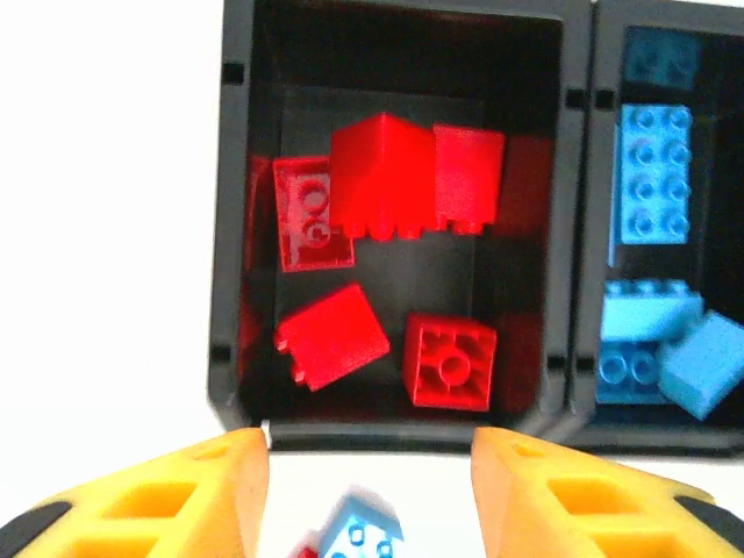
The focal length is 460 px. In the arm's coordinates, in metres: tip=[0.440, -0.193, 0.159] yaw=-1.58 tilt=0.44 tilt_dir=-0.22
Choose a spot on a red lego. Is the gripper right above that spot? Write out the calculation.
Red lego: pixel (331, 337)
Going straight down, the gripper lands at: (343, 357)
Gap right in the picture ≈ -0.005 m
Gap up in the picture ≈ 0.008 m
Picture right, in the arm's axes = (cos(yaw), sin(yaw)) = (cos(-1.58), sin(-1.58)) = (-0.009, -1.000)
Picture up, in the arm's axes = (-sin(yaw), cos(yaw)) = (1.000, -0.009)
Move = gap right * picture right + gap up * picture up = -0.005 * (-0.009, -1.000) + 0.008 * (1.000, -0.009) = (0.008, 0.005) m
New position = tip + move = (0.440, -0.193) + (0.008, 0.005) = (0.448, -0.188) m
Length of the move = sqrt(0.008^2 + 0.005^2) = 0.009 m
Lined up (within 0.02 m)? 0.009 < 0.02, so yes
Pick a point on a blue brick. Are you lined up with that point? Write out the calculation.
Blue brick: pixel (701, 369)
Going straight down, the gripper lands at: (343, 357)
Gap right in the picture ≈ 0.145 m
Gap up in the picture ≈ -0.005 m
Picture right, in the arm's axes = (cos(yaw), sin(yaw)) = (cos(-1.58), sin(-1.58)) = (-0.009, -1.000)
Picture up, in the arm's axes = (-sin(yaw), cos(yaw)) = (1.000, -0.009)
Move = gap right * picture right + gap up * picture up = 0.145 * (-0.009, -1.000) + (-0.005) * (1.000, -0.009) = (-0.006, -0.145) m
New position = tip + move = (0.440, -0.193) + (-0.006, -0.145) = (0.434, -0.338) m
Length of the move = sqrt((-0.006)^2 + (-0.145)^2) = 0.145 m
Lined up (within 0.02 m)? 0.145 >= 0.02, so no
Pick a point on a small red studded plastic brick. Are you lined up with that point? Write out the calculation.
Small red studded plastic brick: pixel (310, 244)
Going straight down, the gripper lands at: (343, 357)
Gap right in the picture ≈ -0.013 m
Gap up in the picture ≈ 0.049 m
Picture right, in the arm's axes = (cos(yaw), sin(yaw)) = (cos(-1.58), sin(-1.58)) = (-0.009, -1.000)
Picture up, in the arm's axes = (-sin(yaw), cos(yaw)) = (1.000, -0.009)
Move = gap right * picture right + gap up * picture up = -0.013 * (-0.009, -1.000) + 0.049 * (1.000, -0.009) = (0.049, 0.013) m
New position = tip + move = (0.440, -0.193) + (0.049, 0.013) = (0.489, -0.180) m
Length of the move = sqrt(0.049^2 + 0.013^2) = 0.051 m
Lined up (within 0.02 m)? 0.051 >= 0.02, so no
